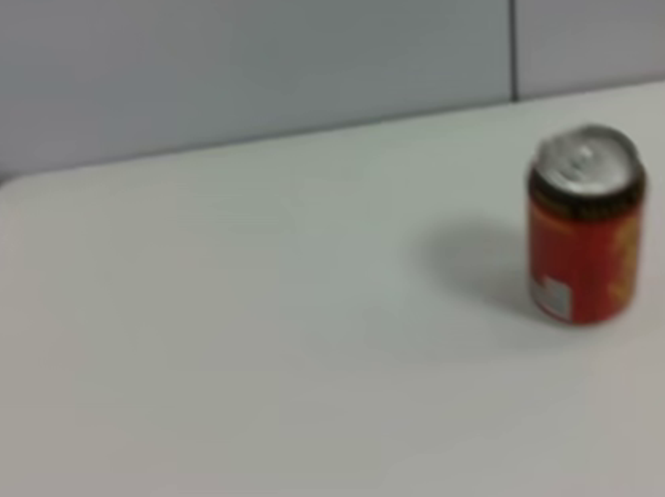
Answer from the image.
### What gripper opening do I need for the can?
58 millimeters

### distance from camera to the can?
495 millimeters

